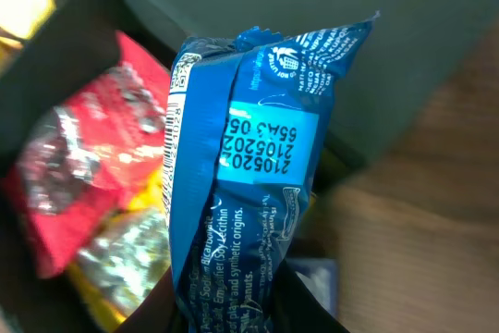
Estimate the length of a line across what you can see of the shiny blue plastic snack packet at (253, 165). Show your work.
Real size: about 3.6 cm
Edges: (165, 136), (310, 185)
Size in the image = sqrt((310 - 165)^2 + (185 - 136)^2) = 153 px
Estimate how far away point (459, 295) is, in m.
0.18
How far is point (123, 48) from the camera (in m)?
0.23
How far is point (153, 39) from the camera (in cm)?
25.1
